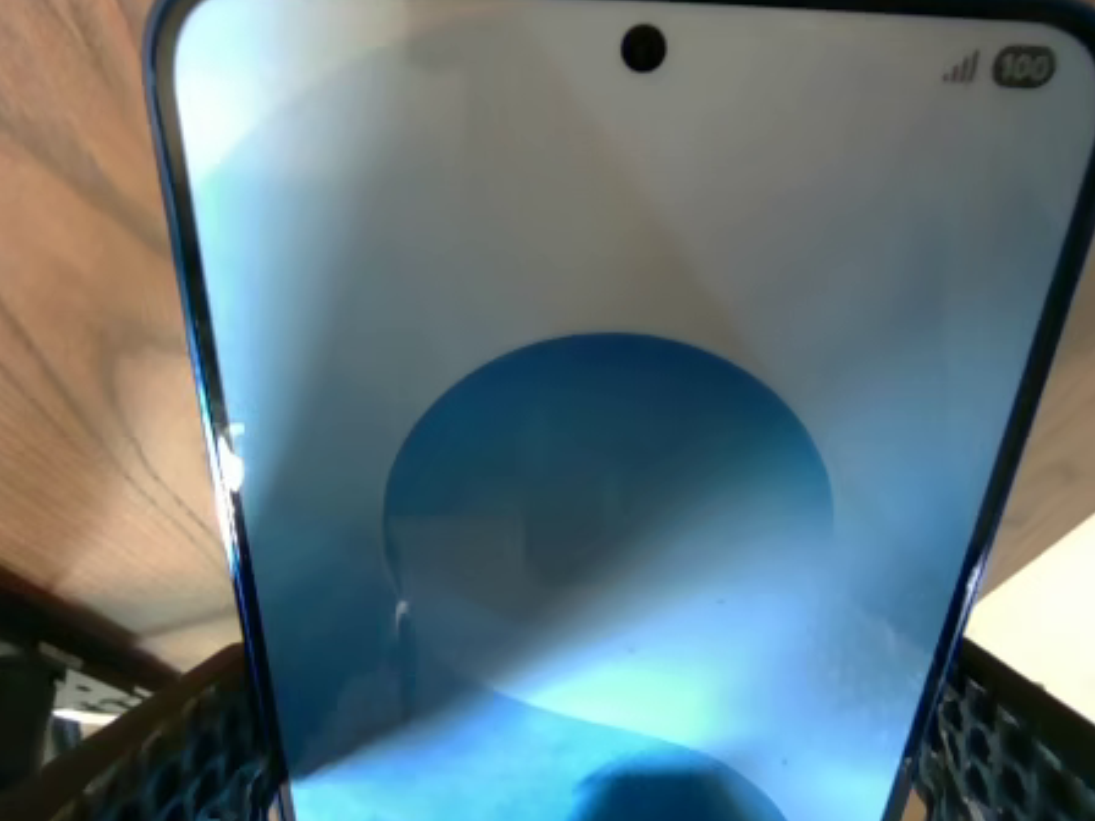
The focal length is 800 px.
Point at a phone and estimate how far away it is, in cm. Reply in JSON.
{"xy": [634, 233], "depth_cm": 6.6}
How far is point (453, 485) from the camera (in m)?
0.07
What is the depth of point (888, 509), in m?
0.08
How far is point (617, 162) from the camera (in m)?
0.06
